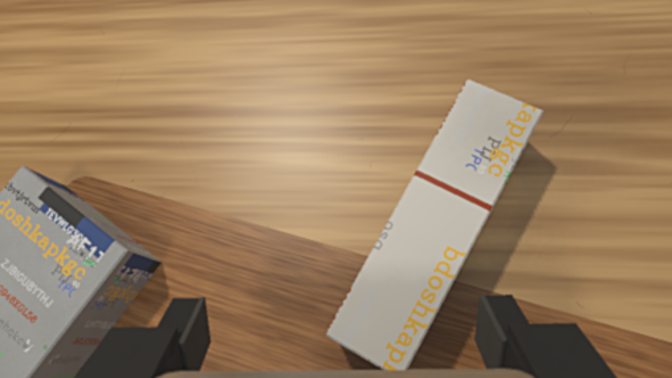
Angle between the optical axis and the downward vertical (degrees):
19°
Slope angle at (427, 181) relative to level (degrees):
0°
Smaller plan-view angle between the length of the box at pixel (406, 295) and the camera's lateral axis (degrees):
60°
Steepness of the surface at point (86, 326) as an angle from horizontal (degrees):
90°
